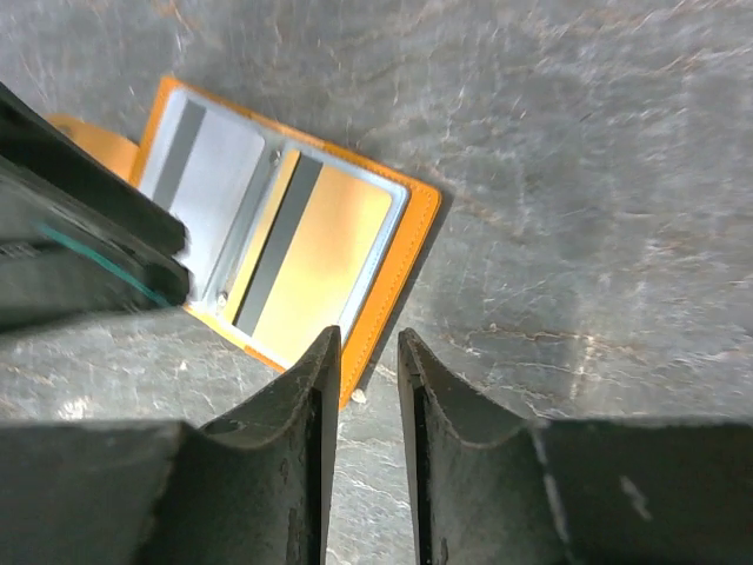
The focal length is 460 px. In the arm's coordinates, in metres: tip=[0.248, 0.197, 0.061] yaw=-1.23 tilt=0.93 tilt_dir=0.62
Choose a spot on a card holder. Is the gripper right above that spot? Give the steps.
Card holder: at (413, 240)
Spot straight below the gripper: (409, 324)
Offset right in the image ≈ 0.004 m
Offset up in the image ≈ 0.035 m
Image right, in the arm's axes = (cos(yaw), sin(yaw)) = (cos(-1.23), sin(-1.23)) = (0.334, -0.942)
Image up, in the arm's axes = (-sin(yaw), cos(yaw)) = (0.942, 0.334)
Move = offset right × image right + offset up × image up = 0.004 × (0.334, -0.942) + 0.035 × (0.942, 0.334) = (0.034, 0.008) m
Target = tip + move = (0.248, 0.197) + (0.034, 0.008) = (0.282, 0.205) m
Length of the move = √(0.034² + 0.008²) = 0.035 m
Lined up (within 0.02 m)? 0.035 ≥ 0.02, so no
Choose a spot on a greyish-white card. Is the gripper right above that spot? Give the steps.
Greyish-white card: at (218, 178)
Spot straight below the gripper: (409, 324)
Offset right in the image ≈ -0.089 m
Offset up in the image ≈ 0.067 m
Image right, in the arm's axes = (cos(yaw), sin(yaw)) = (cos(-1.23), sin(-1.23)) = (0.334, -0.942)
Image up, in the arm's axes = (-sin(yaw), cos(yaw)) = (0.942, 0.334)
Move = offset right × image right + offset up × image up = -0.089 × (0.334, -0.942) + 0.067 × (0.942, 0.334) = (0.033, 0.106) m
Target = tip + move = (0.248, 0.197) + (0.033, 0.106) = (0.281, 0.303) m
Length of the move = √(0.033² + 0.106²) = 0.111 m
Lined up (within 0.02 m)? 0.111 ≥ 0.02, so no
